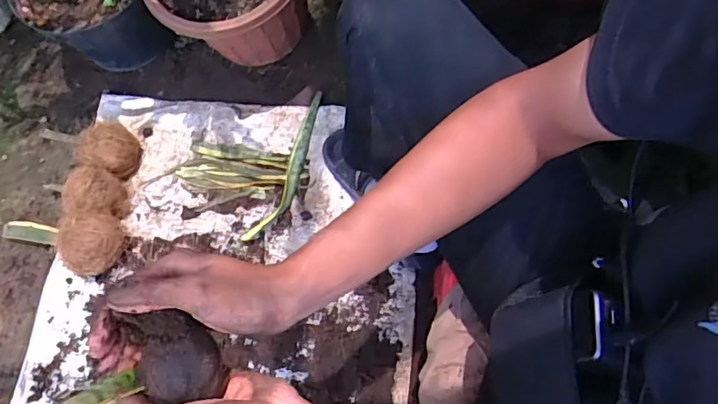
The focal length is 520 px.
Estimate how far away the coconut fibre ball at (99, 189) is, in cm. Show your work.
Opposite edges: (61, 193), (128, 192)
Actual span ≈ 11.8 cm
Span in the image = √((128 − 61)² + (193 − 192)²) = 67 px
Depth = focal length × actual span / span in the image = 520 × 11.8 / 67 = 91.6 cm
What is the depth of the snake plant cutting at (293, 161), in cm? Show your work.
Opposite edges: (322, 93), (245, 241)
Actual span ≈ 29.6 cm
Span in the image = √((322 − 245)² + (241 − 93)²) = 167 px
Depth = focal length × actual span / span in the image = 520 × 29.6 / 167 = 92.2 cm
